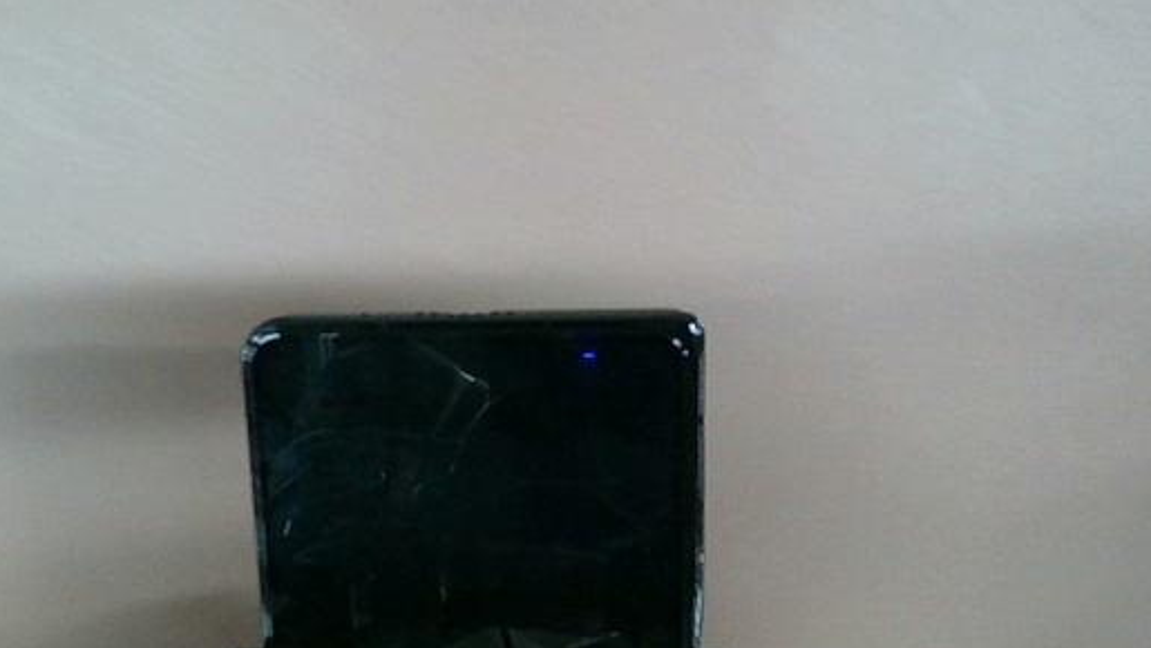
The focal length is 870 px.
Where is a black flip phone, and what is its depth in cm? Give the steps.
Position in the image: (477, 483)
Endpoints: (262, 598), (698, 598)
Apparent size = 698 - 262 = 436 px
Real size: about 6.8 cm
Distance from the camera = focal length * real size / apparent size = 870 * 6.8 / 436 = 13.6 cm
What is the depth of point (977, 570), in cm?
27.4
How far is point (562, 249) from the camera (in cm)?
20.9
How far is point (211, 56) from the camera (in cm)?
17.7
